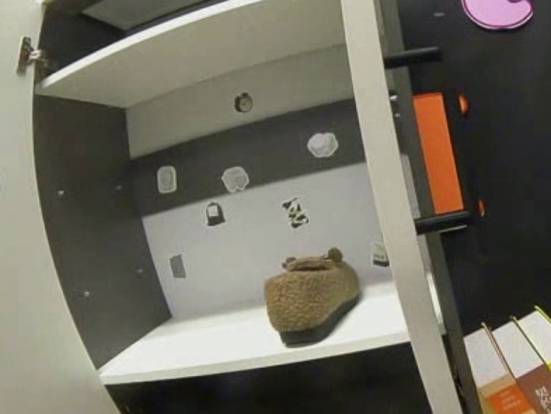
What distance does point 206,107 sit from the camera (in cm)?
86.8

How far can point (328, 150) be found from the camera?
80.4 cm

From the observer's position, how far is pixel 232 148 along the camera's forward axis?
33.68 inches

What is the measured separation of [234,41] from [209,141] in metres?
0.243

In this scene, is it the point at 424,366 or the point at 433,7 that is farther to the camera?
the point at 433,7

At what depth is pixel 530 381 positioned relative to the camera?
15.70 inches

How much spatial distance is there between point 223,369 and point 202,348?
3.37 inches

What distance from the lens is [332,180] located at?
0.805m

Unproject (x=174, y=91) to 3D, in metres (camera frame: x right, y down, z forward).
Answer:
(-0.226, -0.255, 0.887)

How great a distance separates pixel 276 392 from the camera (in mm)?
835

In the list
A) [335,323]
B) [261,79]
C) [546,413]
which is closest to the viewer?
[546,413]

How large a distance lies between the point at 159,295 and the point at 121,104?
1.407ft

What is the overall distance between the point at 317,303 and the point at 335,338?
0.182 ft

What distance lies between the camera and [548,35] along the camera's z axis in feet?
2.750

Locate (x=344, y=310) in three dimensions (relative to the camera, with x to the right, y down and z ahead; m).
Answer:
(0.094, 0.168, 0.631)

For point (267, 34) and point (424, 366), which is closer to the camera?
point (424, 366)

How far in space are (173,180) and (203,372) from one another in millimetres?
447

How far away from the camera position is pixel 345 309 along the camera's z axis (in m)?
0.636

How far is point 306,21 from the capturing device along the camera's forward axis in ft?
2.109

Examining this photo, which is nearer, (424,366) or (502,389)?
(424,366)

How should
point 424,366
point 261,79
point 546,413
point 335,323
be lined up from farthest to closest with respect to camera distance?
point 261,79 > point 335,323 > point 546,413 > point 424,366

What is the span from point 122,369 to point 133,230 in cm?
32.5

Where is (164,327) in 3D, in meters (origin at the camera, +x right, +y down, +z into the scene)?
(-0.230, 0.242, 0.829)
